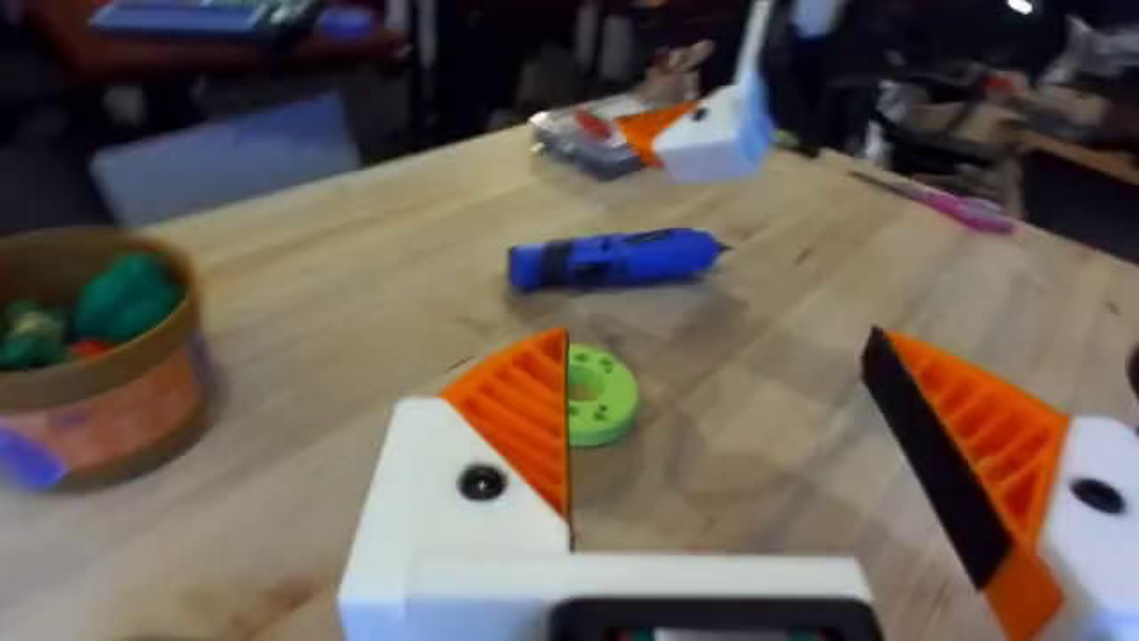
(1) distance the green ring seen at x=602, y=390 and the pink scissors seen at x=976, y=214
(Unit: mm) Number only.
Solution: 619
